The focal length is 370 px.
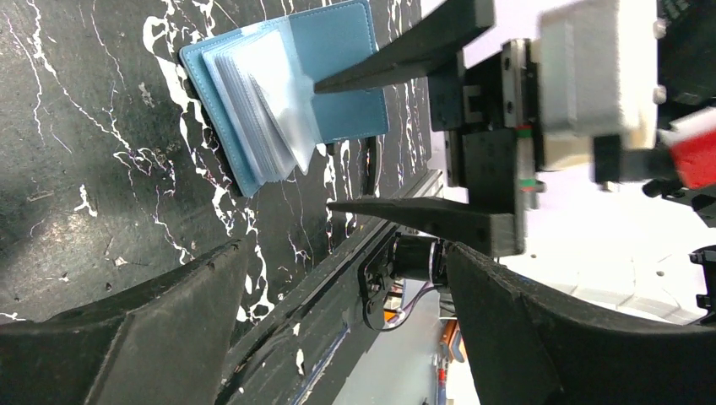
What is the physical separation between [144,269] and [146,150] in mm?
65

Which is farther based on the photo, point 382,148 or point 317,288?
point 382,148

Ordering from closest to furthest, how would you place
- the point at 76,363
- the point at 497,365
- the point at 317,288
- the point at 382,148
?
the point at 76,363 < the point at 497,365 < the point at 317,288 < the point at 382,148

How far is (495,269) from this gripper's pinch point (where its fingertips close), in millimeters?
61

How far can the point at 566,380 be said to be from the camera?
0.223 ft

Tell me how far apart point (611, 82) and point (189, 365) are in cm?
14.4

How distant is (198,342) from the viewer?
103 mm

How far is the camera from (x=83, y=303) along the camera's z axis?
17.2cm

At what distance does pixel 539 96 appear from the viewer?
0.408 ft

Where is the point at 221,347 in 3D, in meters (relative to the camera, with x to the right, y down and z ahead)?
(-0.043, 0.047, 0.121)

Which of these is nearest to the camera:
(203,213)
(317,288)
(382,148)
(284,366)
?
(203,213)

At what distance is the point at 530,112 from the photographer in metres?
0.165

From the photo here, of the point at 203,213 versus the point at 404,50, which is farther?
the point at 203,213

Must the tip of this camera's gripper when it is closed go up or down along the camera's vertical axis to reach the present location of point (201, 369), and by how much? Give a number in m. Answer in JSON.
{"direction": "down", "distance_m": 0.030}

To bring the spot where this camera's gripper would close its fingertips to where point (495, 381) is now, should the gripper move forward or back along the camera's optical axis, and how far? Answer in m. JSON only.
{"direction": "back", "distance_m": 0.049}

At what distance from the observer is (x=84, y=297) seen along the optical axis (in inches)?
6.79

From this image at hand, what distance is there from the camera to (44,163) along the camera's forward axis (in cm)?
15.6

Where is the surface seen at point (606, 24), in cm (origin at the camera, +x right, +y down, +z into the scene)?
(7.4, -5.3, 10.4)

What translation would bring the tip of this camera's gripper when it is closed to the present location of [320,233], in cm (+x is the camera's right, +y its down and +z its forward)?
(-2.8, 0.9, 20.9)

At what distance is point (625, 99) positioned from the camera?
0.105 metres

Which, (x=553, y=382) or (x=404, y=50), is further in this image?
(x=404, y=50)

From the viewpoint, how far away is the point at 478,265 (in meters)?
0.115

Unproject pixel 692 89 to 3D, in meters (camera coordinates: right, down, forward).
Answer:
(0.155, -0.053, 0.164)

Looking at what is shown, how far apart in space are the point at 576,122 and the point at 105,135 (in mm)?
203

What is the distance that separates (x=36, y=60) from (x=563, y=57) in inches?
8.03

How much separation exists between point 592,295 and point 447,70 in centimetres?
32.9

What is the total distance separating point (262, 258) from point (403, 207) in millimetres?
128
